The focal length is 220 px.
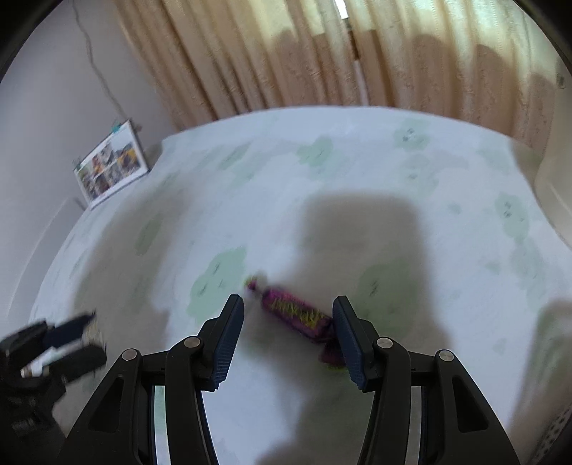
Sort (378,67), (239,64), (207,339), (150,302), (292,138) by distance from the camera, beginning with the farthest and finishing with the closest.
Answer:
(239,64) → (378,67) → (292,138) → (150,302) → (207,339)

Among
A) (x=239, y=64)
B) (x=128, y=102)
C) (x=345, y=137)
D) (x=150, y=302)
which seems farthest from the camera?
(x=128, y=102)

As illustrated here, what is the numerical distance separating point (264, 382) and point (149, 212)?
28.7 cm

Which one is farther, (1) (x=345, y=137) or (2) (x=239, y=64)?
(2) (x=239, y=64)

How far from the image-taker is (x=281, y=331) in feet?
0.407

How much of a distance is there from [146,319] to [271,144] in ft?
0.852

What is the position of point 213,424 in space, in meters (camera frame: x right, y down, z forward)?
(-0.044, 0.110, 0.093)

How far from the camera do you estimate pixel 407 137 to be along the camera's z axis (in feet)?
0.689

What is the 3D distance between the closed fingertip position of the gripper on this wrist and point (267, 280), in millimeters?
28

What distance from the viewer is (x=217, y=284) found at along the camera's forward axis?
161 mm

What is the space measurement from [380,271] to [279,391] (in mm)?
94

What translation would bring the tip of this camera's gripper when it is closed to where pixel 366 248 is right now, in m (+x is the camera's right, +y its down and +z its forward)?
(0.053, -0.032, 0.014)

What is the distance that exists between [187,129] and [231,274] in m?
1.247

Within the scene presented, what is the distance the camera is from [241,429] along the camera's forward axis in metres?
0.089

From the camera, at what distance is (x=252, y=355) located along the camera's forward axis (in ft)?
0.389

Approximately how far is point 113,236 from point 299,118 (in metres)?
0.345

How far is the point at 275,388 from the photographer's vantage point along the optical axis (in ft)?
0.336

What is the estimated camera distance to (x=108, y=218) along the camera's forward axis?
0.346 metres

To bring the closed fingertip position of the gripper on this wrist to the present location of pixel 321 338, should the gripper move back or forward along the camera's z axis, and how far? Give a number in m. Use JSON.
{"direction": "back", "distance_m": 0.021}

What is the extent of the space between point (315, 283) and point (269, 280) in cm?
3.2

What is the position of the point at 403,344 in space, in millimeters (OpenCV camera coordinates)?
(63, 56, 98)

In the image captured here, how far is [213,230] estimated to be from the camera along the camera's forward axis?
0.202 meters

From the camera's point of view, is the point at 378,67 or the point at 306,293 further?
the point at 378,67

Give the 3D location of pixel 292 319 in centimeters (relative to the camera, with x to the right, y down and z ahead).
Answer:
(0.3, 4.3, 11.8)

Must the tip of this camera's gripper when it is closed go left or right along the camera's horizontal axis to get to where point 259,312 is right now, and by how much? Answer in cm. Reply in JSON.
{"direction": "left", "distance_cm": 1.9}

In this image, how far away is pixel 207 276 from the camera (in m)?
0.168

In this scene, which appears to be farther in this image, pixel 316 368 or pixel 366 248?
pixel 366 248
